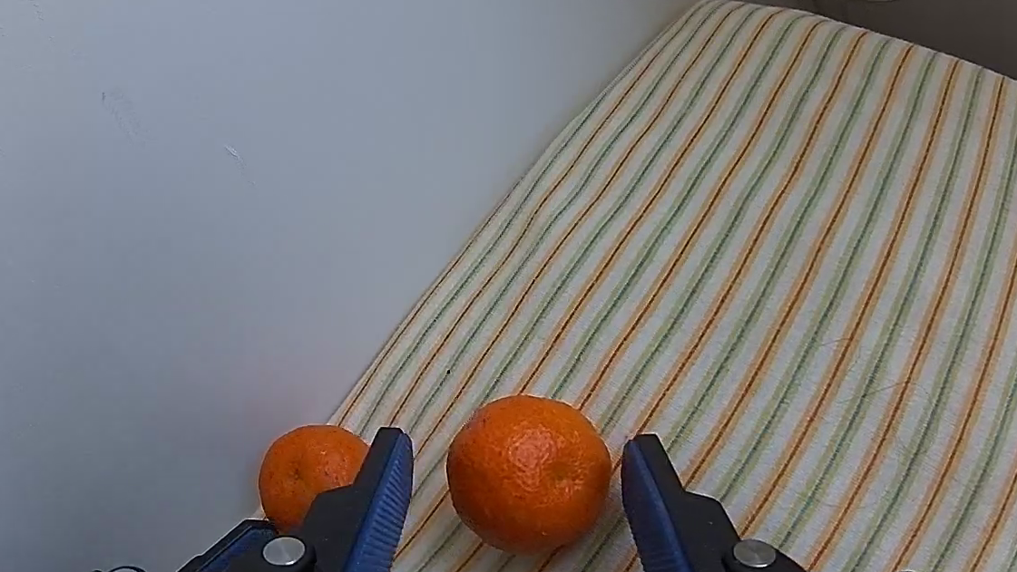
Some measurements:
The range from the camera to the orange at pixel 528,470 is 0.109m.
The width across the orange at pixel 528,470 works out to 0.035m.
The estimated depth of the striped cloth at pixel 905,310 from the camera is 0.105m.
From the orange at pixel 528,470 to the striped cloth at pixel 905,310 it is 0.093m.
